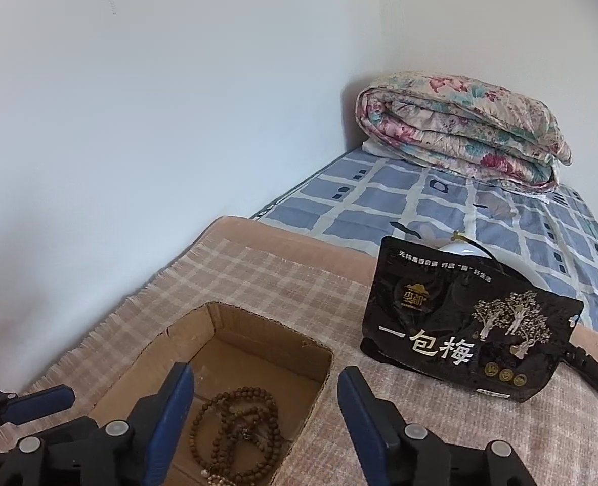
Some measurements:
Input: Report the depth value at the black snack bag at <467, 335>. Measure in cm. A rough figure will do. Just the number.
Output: 28
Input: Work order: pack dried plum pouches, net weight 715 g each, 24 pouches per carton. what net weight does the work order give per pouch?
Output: The net weight is 715 g per pouch.
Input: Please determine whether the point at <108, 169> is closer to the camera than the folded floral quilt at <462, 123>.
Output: yes
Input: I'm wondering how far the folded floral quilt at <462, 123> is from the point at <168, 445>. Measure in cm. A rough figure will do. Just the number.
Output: 105
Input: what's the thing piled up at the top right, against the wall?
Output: It's a folded floral quilt.
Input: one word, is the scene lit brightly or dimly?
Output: Brightly
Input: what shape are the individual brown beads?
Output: Small and round
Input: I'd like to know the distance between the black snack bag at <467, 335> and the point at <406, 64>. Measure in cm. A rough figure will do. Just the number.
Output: 135
